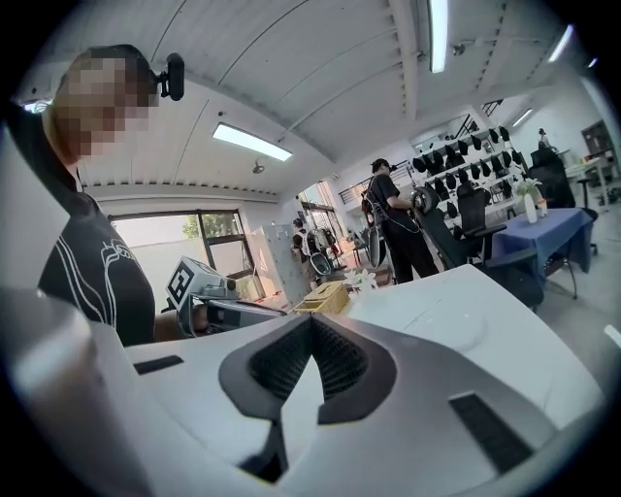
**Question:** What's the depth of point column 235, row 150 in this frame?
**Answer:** 1.97 metres

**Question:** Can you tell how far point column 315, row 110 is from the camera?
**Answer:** 1.69 metres

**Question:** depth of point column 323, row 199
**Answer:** 4.58 metres

